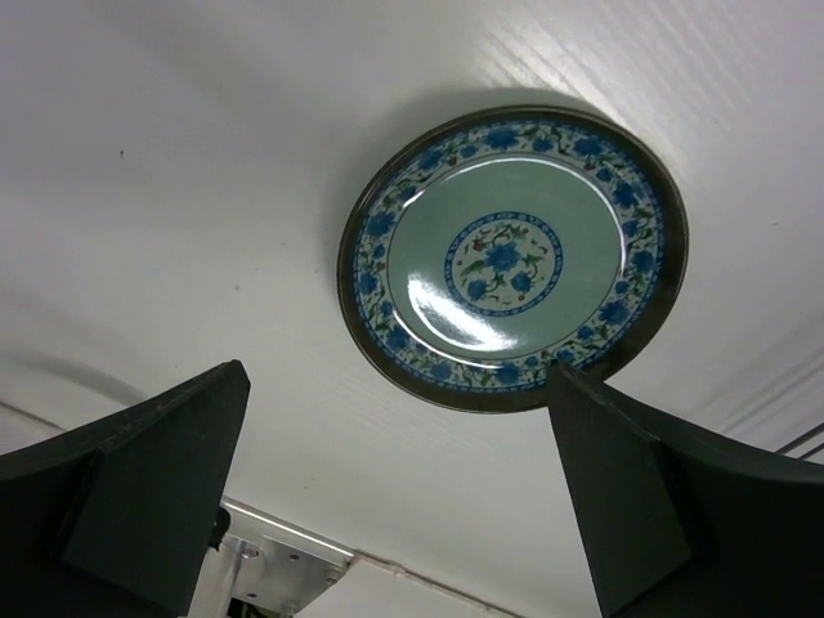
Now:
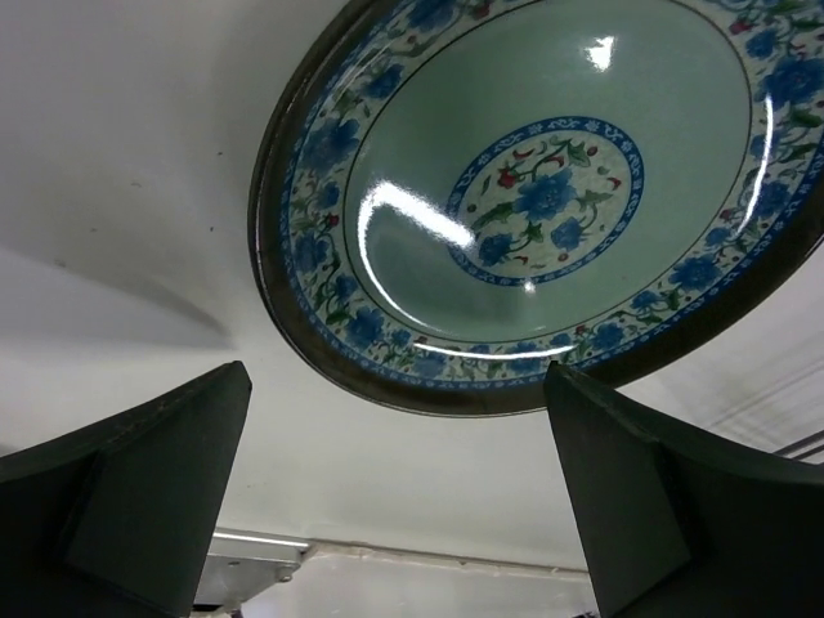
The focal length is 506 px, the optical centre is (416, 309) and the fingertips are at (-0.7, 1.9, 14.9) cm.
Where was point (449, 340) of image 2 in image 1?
[453, 354]
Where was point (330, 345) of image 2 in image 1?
[376, 344]
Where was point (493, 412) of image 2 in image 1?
[487, 410]
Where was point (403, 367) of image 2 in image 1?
[423, 369]
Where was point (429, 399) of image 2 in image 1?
[440, 397]
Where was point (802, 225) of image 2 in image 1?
[668, 277]
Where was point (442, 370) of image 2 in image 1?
[449, 375]
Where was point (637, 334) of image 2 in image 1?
[584, 357]
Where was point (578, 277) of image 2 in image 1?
[534, 313]
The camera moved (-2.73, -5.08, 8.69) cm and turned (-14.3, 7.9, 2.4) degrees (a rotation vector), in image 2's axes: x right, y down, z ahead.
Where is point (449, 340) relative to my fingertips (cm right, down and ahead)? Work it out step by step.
Match in image 1: (453, 354)
Lens distortion: small
Corrected for the turn = (453, 354) rotated by (14.3, -7.9, -2.4) degrees = (382, 227)
Disparity in y = 227 - 340 = -113 px
Pixels from centre = 227 - 309 = -82 px
Depth = (focal length * move down - pixels from centre * move ahead) / disparity = (506 * (-5.08) - (-82) * 8.69) / (-113) = (-2570.48 - (-712.58)) / (-113) = -1857.9 / (-113) = 16.4 cm
Right of the camera = (x - centre x) * depth / focal length = (449 - 416) * 16.4 / 506 = 1.1 cm
Down from the camera = (y - centre y) * depth / focal length = (340 - 309) * 16.4 / 506 = 1.0 cm
Offset = (right, down, depth) - fingertips = (1.1, 1.0, 16.4) - (-0.7, 1.9, 14.9) = (1.8, -0.9, 1.5) cm
Between the fingers? no
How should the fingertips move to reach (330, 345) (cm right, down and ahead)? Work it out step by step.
Match in image 1: (376, 344)
Lens distortion: small
Corrected for the turn = (376, 344) rotated by (14.3, -7.9, -2.4) degrees = (302, 219)
Disparity in y = 219 - 345 = -126 px
Pixels from centre = 219 - 309 = -90 px
Depth = (focal length * move down - pixels from centre * move ahead) / disparity = (506 * (-5.08) - (-90) * 8.69) / (-126) = (-2570.48 - (-782.1)) / (-126) = -1788.38 / (-126) = 14.2 cm
Right of the camera = (x - centre x) * depth / focal length = (330 - 416) * 14.2 / 506 = -2.4 cm
Down from the camera = (y - centre y) * depth / focal length = (345 - 309) * 14.2 / 506 = 1.0 cm
Offset = (right, down, depth) - fingertips = (-2.4, 1.0, 14.2) - (-0.7, 1.9, 14.9) = (-1.7, -0.9, -0.7) cm
Between the fingers? maybe
